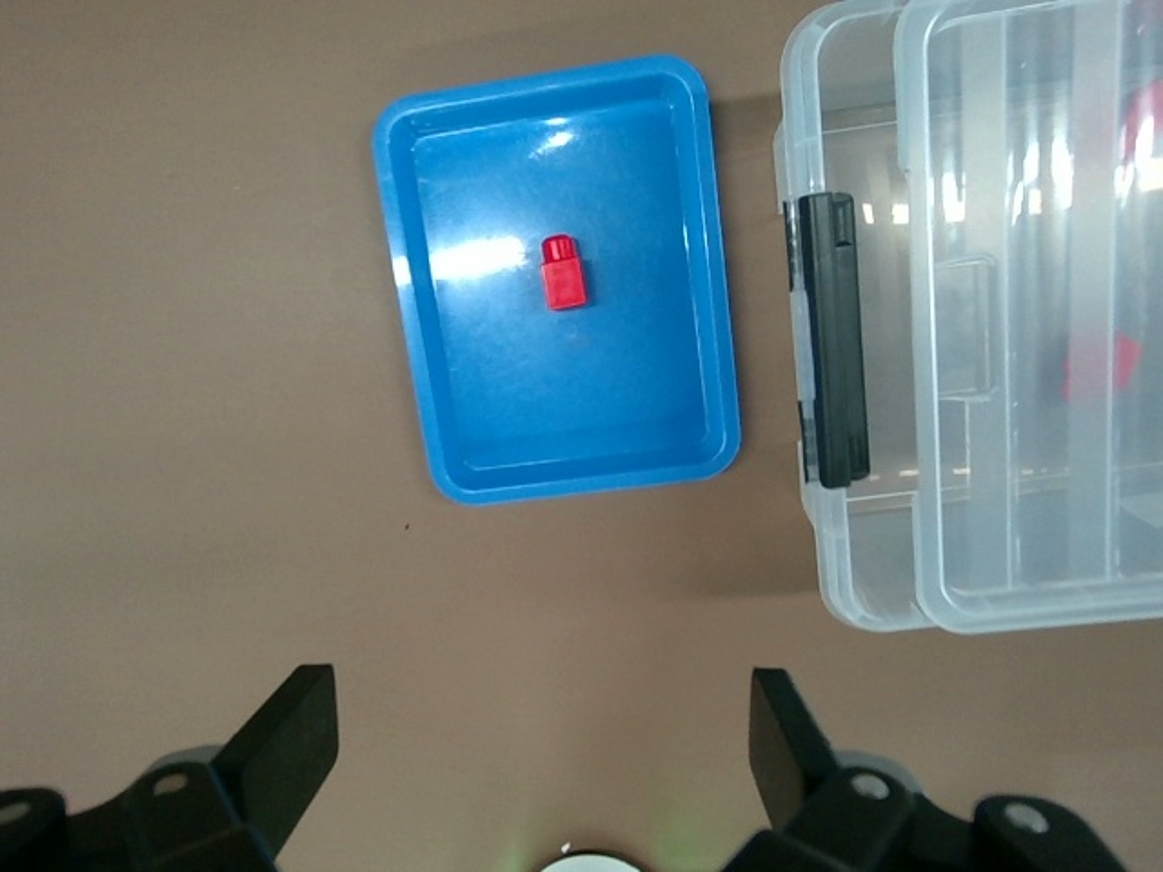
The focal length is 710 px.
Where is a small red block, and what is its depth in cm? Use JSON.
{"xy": [564, 273], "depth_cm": 56.2}
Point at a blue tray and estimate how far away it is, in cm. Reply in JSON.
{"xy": [473, 400], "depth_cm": 61.7}
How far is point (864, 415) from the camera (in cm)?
43.5
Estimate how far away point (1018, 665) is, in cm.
64.4
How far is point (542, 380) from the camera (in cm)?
61.1
